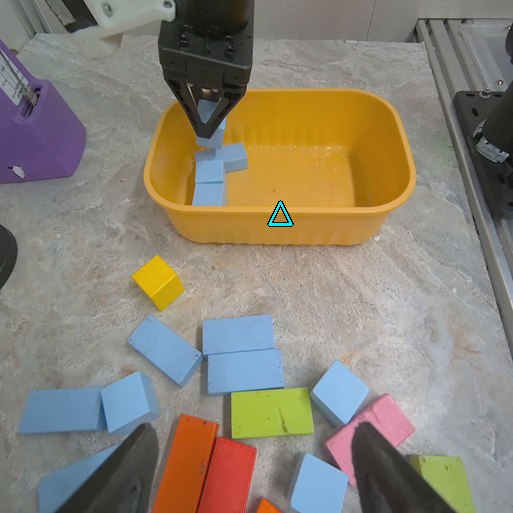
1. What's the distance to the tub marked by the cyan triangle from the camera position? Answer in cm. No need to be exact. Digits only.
23
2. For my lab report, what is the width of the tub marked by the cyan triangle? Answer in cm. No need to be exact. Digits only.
16
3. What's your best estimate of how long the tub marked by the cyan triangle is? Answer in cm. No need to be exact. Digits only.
23
